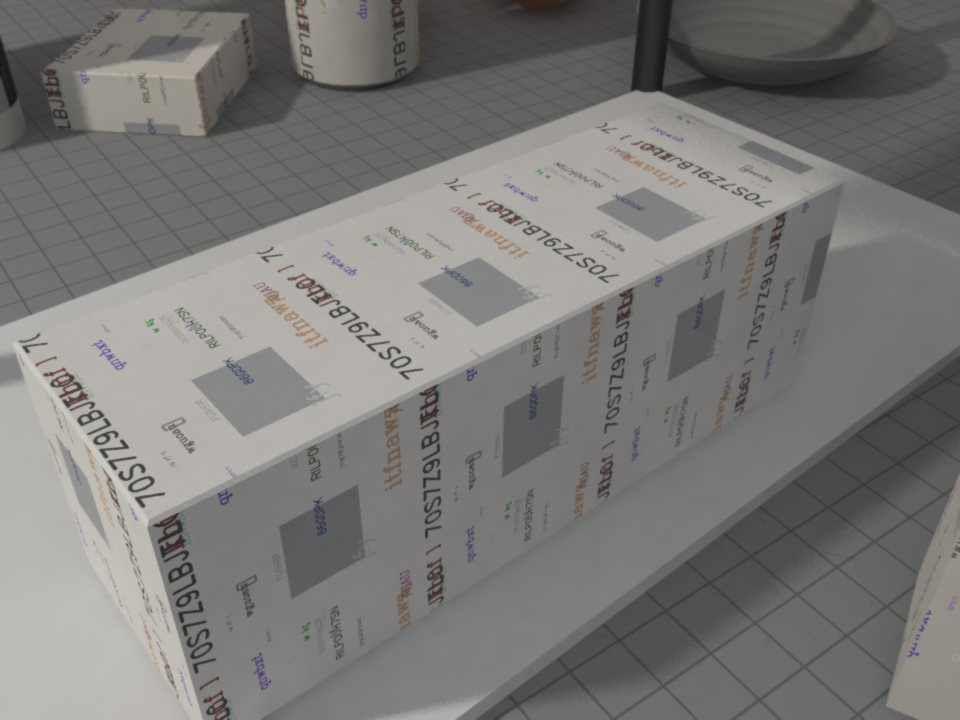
Input: From the camera's point of view, is the spot at pixel <579, 582> or the box at <152, 72> farther away?
Output: the box at <152, 72>
Input: Determine whether the spot at pixel <932, 325> or the spot at pixel <92, 655> is closer to the camera.
Output: the spot at pixel <92, 655>
Input: Determine whether the spot at pixel <902, 326> or the spot at pixel <114, 94> is closer to the camera.
Output: the spot at pixel <902, 326>
Input: What's the camera depth reading for the spot at pixel <413, 593>?
Output: roughly 232 millimetres
Input: I'm wondering how far the box at <152, 72> is from the spot at pixel <436, 182>.
Output: roughly 143 millimetres
Input: Looking at this photo, what's the depth of the spot at pixel <436, 182>?
Output: roughly 415 millimetres
